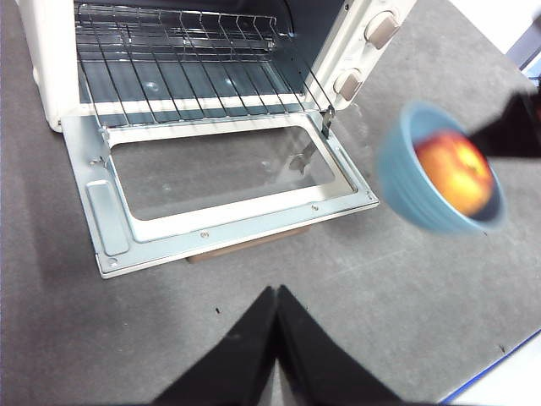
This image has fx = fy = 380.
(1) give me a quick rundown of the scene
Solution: A white toaster oven sits on a dark grey surface with its glass door folded down and its wire rack showing. On the right, a blue bowl holding a round reddish-yellow item is next to a dark, blurry shape. Dark gripper fingers poke in from the bottom edge.
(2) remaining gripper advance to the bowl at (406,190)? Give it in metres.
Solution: about 0.210 metres
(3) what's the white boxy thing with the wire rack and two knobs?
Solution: A toaster oven
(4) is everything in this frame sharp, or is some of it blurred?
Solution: Some is blurred, like the bowl and gripper
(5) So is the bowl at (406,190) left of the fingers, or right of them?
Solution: right
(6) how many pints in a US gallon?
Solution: 8 pints
